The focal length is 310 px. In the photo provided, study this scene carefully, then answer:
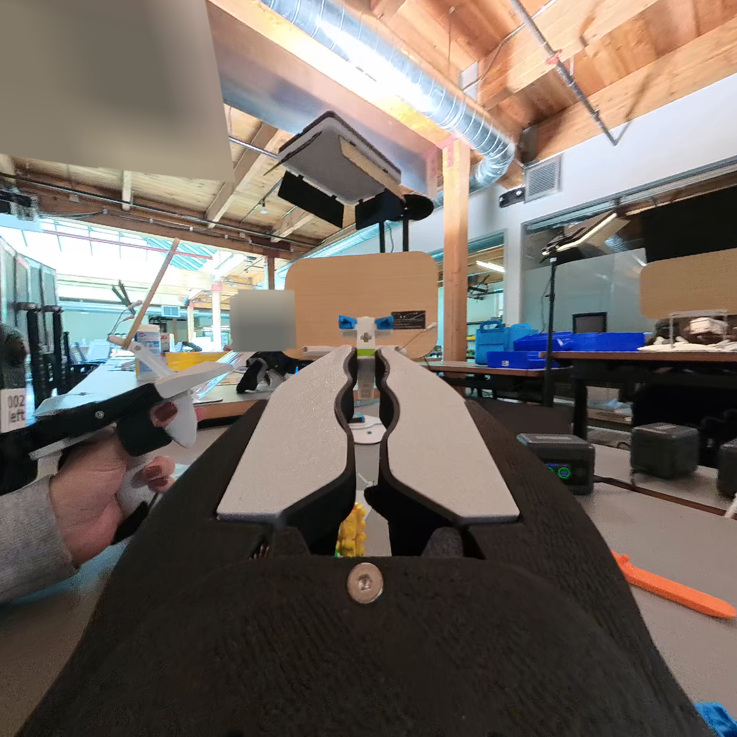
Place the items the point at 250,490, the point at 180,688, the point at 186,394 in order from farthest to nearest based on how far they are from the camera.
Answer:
the point at 186,394 → the point at 250,490 → the point at 180,688

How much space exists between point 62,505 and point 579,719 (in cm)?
29.1

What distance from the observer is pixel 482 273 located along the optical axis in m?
4.547

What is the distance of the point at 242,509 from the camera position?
0.065 metres

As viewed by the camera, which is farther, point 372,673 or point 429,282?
point 429,282

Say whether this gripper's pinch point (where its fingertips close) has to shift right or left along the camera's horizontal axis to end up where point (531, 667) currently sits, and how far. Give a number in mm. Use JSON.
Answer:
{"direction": "right", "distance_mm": 22}

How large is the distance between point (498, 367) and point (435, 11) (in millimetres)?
2784

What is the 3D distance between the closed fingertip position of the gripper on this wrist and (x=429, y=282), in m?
0.535

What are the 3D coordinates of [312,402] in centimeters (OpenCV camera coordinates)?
(-1.7, 1.0, 9.4)

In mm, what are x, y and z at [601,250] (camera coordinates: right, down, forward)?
(2309, -1165, 3062)

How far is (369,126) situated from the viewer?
2564 mm

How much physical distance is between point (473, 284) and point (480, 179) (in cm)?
165.7

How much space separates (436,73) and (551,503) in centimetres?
292.6

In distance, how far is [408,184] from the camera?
2971mm

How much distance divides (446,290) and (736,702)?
3.194m

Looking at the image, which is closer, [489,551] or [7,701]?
[489,551]

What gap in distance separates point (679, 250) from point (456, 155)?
2.392 metres

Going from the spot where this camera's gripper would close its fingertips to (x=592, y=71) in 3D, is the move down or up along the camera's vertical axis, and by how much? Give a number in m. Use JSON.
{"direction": "up", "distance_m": 2.758}

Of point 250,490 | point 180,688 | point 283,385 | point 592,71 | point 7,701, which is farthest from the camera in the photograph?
point 592,71

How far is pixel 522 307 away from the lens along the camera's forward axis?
152.42 inches

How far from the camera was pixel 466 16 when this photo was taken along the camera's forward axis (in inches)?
94.94

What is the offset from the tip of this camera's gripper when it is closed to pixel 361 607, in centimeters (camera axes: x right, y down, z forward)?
(-0.1, 4.5, -9.7)

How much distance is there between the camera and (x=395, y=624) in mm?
45

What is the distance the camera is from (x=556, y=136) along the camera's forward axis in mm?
3422

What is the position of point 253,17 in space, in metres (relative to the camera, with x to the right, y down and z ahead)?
(-0.686, -2.104, 1.852)

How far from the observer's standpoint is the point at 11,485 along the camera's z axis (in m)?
0.215

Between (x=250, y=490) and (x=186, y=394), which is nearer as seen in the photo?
(x=250, y=490)
